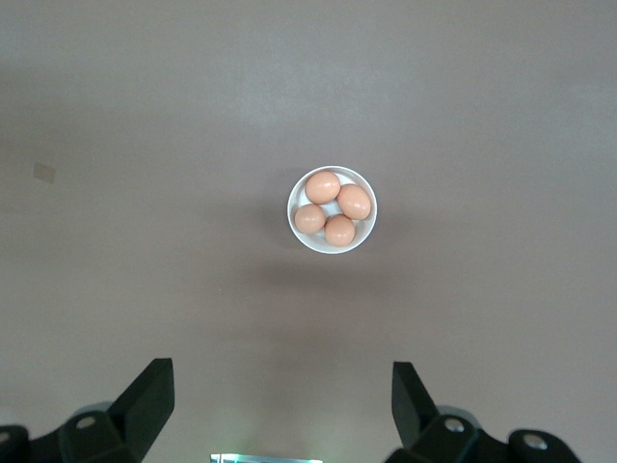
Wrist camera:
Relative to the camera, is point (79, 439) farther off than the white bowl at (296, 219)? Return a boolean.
False
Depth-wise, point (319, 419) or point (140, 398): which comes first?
Point (140, 398).
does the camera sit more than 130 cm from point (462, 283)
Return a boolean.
False
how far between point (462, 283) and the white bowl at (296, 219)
27.9 cm.
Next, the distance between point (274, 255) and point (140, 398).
44.5 cm.
